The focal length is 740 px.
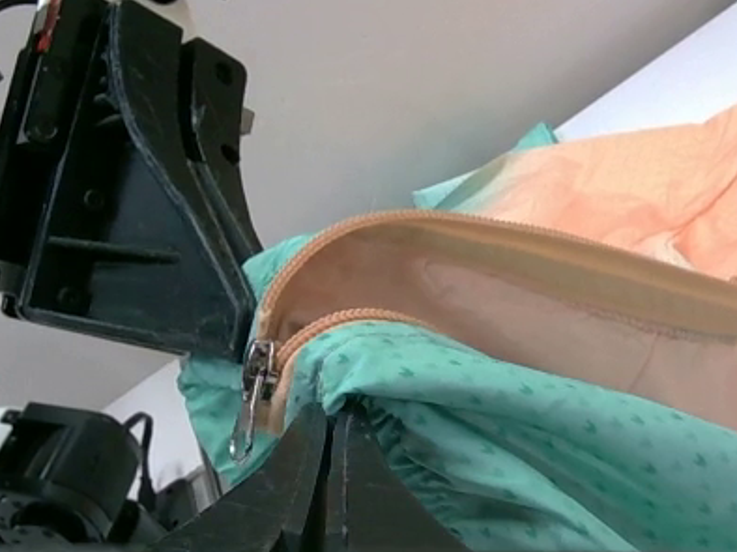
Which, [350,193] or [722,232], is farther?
[350,193]

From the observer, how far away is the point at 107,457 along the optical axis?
16.19 inches

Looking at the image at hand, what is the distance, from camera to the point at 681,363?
21.8 cm

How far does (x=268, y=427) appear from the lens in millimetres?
155

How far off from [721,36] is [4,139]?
26.89 inches

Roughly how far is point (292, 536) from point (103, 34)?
192 mm

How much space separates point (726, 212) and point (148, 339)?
419 mm

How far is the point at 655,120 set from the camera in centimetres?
64.4

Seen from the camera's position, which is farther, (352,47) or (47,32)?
(352,47)

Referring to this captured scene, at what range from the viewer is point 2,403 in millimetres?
704

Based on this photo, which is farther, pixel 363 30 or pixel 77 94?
pixel 363 30

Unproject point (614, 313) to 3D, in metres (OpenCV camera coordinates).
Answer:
(0.068, 0.011, 0.203)

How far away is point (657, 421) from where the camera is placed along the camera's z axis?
0.480ft

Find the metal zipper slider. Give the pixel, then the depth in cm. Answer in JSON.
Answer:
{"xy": [253, 380], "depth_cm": 16.0}

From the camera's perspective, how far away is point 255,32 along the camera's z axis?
657 millimetres

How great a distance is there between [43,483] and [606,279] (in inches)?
12.44

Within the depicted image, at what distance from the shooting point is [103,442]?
416mm

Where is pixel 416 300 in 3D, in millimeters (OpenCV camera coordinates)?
(11, 6, 179)
